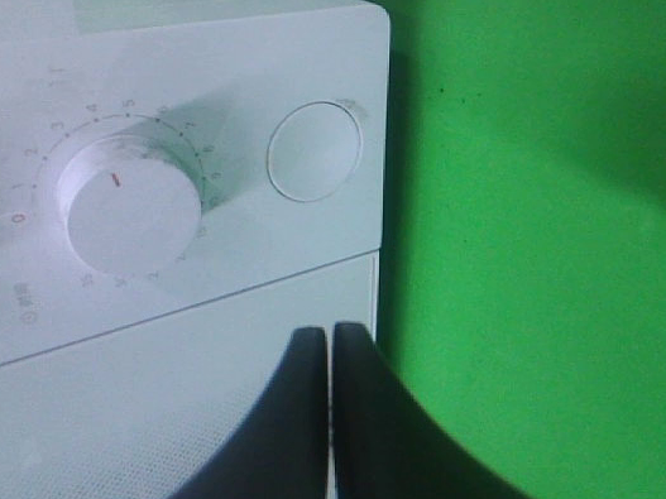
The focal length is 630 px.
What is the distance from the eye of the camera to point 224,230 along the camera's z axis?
20.4 cm

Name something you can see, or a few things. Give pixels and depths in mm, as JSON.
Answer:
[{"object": "round button", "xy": [312, 150], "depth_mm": 203}]

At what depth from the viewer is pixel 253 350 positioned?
23.6cm

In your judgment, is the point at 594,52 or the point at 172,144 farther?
the point at 172,144

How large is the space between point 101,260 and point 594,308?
0.431 feet

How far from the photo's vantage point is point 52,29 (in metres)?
0.16

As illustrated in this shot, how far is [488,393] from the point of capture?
0.22 meters

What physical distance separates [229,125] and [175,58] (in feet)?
0.08

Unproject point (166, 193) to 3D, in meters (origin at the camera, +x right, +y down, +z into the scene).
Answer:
(-0.046, -0.015, 0.171)

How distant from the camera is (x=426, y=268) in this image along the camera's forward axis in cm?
23.5

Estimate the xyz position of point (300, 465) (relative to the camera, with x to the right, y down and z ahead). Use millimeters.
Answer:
(-4, 25, 74)

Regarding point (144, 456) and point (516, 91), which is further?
point (144, 456)

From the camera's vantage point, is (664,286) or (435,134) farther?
(435,134)

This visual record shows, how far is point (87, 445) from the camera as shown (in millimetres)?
225

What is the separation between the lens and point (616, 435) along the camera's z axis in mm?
169

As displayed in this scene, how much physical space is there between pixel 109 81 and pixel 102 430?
0.12m

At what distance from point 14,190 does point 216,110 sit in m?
0.06

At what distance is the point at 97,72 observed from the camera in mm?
163
